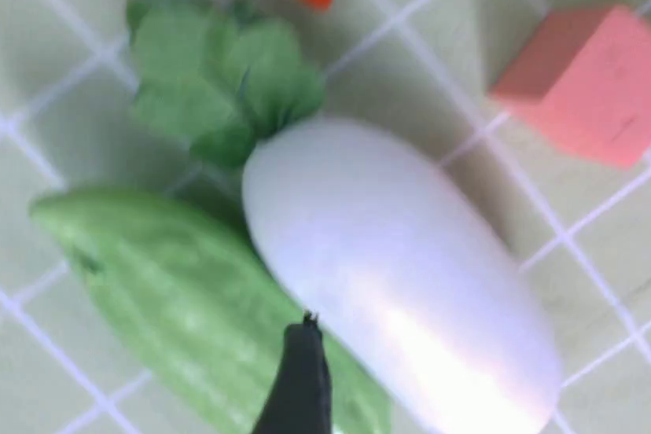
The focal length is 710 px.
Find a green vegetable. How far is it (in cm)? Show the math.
Location: (230, 83)
Opposite edges: (138, 73), (322, 93)
Span in pixels = sqrt((322 - 138)**2 + (93 - 73)**2) = 185 px
Real span ~ 5.6 cm
Depth = focal length * real span / span in pixels = 710 * 5.6 / 185 = 21.5 cm
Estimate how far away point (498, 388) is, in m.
0.194
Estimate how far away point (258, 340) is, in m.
0.205
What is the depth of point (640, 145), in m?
0.207
